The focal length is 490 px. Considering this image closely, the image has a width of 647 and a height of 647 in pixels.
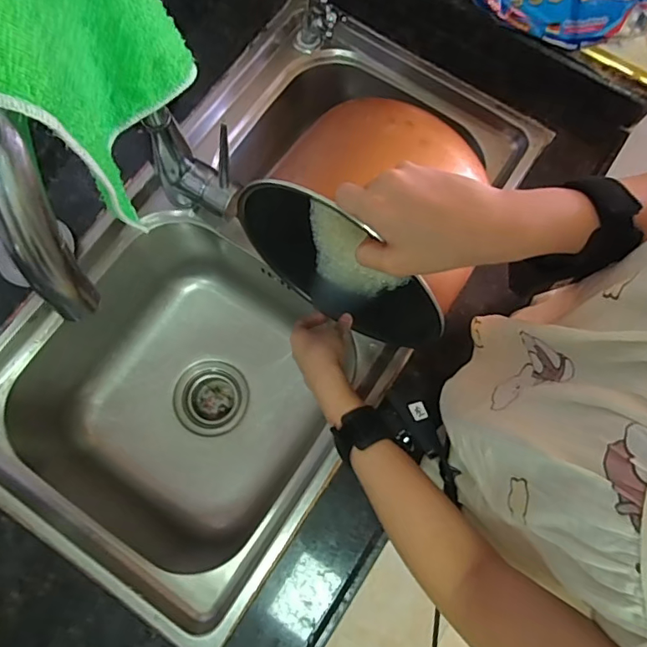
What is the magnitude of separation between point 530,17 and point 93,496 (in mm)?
804

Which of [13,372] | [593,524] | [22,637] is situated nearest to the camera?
[593,524]

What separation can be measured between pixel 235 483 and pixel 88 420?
0.724 ft

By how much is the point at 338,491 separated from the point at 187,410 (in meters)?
0.305

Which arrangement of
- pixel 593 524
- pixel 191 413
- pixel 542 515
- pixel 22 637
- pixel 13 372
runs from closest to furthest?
1. pixel 593 524
2. pixel 542 515
3. pixel 22 637
4. pixel 13 372
5. pixel 191 413

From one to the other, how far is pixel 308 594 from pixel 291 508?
0.264 ft

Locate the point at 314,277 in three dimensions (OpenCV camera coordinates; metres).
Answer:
(-0.011, -0.055, 0.588)

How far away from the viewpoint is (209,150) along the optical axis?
2.143 feet

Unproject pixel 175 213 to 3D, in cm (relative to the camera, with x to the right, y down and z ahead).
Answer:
(-18.0, -13.3, 59.1)

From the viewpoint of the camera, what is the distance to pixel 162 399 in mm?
713

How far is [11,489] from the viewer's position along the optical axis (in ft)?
1.653

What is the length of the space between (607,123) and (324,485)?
569 millimetres

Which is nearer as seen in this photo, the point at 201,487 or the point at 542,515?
the point at 542,515

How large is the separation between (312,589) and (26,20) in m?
0.489

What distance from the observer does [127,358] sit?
716 mm

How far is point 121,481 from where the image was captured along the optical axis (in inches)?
25.45

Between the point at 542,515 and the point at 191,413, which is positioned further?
the point at 191,413

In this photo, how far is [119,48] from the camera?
0.278 meters

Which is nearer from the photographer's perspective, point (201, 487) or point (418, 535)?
point (418, 535)

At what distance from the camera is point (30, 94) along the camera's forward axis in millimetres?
182

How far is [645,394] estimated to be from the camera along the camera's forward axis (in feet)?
0.732

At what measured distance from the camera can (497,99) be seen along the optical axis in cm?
63.7

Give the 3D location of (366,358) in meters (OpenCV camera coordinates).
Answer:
(0.049, 0.041, 0.571)
